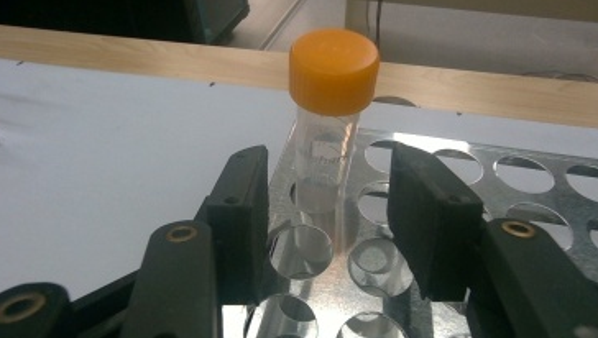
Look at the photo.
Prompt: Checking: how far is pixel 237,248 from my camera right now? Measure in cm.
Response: Its depth is about 8.2 centimeters.

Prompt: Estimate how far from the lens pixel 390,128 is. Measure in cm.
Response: I'd say 25.8 centimeters.

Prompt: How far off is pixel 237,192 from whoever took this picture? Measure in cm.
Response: Somewhere near 8.4 centimeters.

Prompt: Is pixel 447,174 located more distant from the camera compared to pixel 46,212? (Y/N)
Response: N

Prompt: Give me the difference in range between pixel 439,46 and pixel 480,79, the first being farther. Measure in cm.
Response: Depth difference is 143.3 centimeters.

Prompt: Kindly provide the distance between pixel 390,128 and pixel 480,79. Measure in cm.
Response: Close to 14.2 centimeters.

